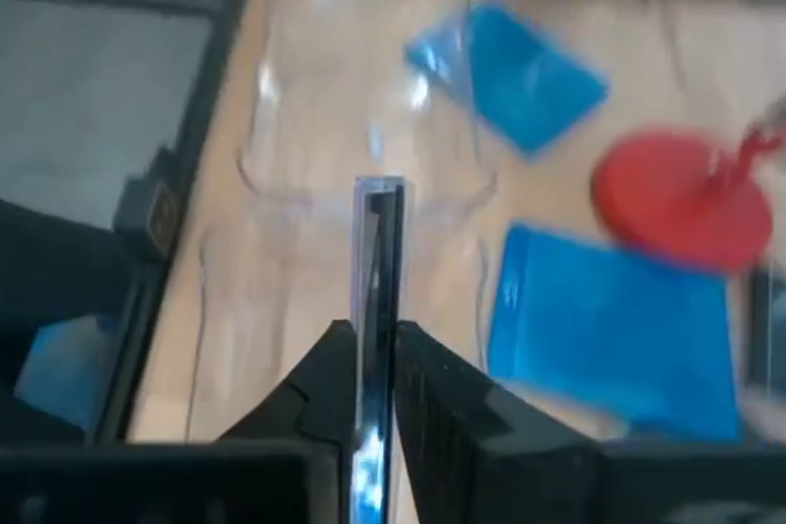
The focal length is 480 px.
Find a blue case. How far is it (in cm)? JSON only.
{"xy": [610, 324], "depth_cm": 36.0}
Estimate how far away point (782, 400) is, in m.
0.35
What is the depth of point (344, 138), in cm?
44.3
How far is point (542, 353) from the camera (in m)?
0.35
